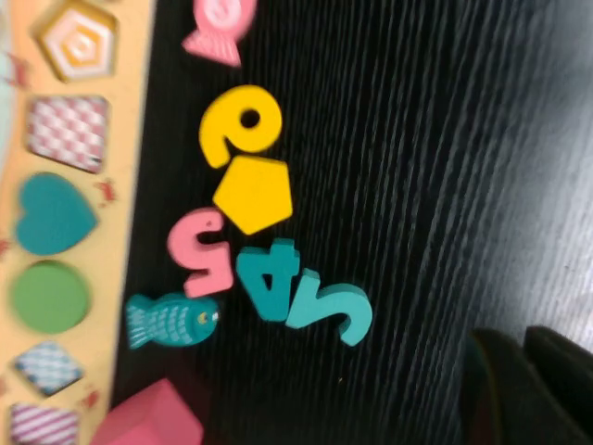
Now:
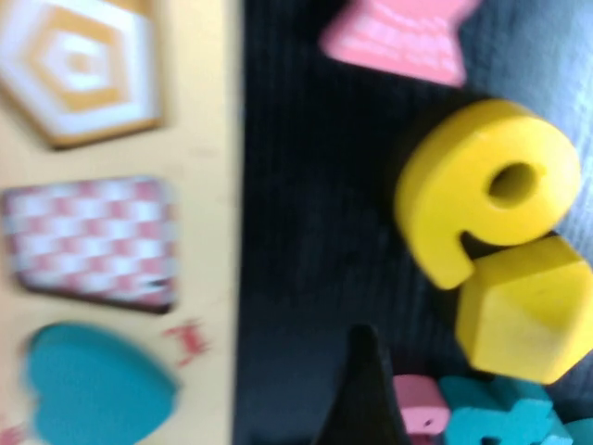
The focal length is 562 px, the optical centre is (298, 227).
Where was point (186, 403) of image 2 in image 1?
[101, 233]
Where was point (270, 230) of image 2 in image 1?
[155, 140]
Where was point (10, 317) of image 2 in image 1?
[22, 164]
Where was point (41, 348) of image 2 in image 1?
[33, 177]
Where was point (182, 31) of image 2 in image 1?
[122, 37]
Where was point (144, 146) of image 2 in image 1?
[99, 84]
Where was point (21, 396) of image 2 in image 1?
[16, 213]
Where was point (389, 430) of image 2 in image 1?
on the gripper
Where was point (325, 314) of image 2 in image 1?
[181, 195]
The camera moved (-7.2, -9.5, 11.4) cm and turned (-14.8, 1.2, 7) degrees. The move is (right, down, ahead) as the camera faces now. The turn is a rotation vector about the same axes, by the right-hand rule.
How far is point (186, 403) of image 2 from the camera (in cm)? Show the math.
Same point in image 1: (101, 233)
Lens distortion: small
Corrected for the turn = (101, 233) rotated by (14.8, -1.2, -7) degrees = (76, 111)
Parallax in y = 111 - 403 = -292 px
Pixels from centre = 111 - 227 = -116 px
Depth = (focal length * move down - pixels from centre * move ahead) / parallax = (562 * (-9.5) - (-116) * 11.4) / (-292) = (-5339 - (-1322.4)) / (-292) = -4016.6 / (-292) = 13.8 cm
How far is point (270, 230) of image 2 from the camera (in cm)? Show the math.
Same point in image 1: (155, 140)
Lens distortion: small
Corrected for the turn = (155, 140) rotated by (14.8, -1.2, -7) degrees = (112, 2)
Parallax in y = 2 - 230 = -228 px
Pixels from centre = 2 - 227 = -225 px
Depth = (focal length * move down - pixels from centre * move ahead) / parallax = (562 * (-9.5) - (-225) * 11.4) / (-228) = (-5339 - (-2565)) / (-228) = -2774 / (-228) = 12.2 cm
